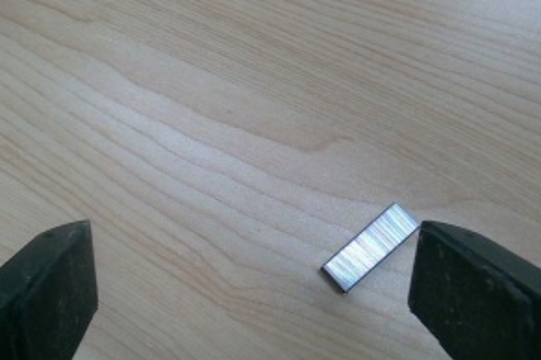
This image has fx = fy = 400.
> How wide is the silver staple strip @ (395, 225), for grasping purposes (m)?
0.011 m
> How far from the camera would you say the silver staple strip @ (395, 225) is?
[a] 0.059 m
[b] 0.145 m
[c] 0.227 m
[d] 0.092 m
b
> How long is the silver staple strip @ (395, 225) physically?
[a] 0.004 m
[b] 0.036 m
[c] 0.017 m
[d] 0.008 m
b
